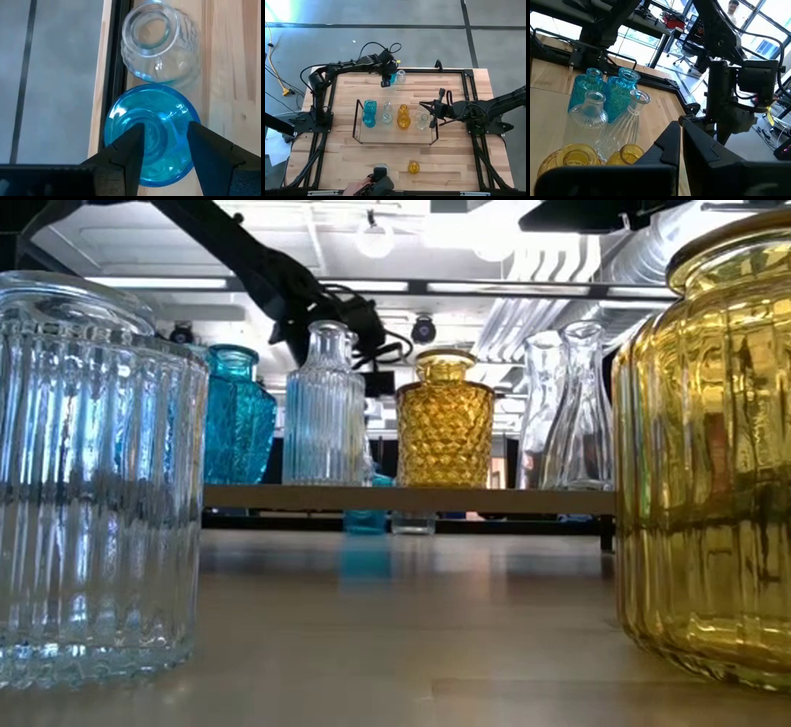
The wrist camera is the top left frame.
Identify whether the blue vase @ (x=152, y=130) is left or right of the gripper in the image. Left
